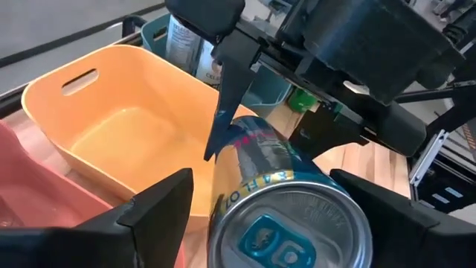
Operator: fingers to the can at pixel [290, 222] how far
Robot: About 1.6 inches.
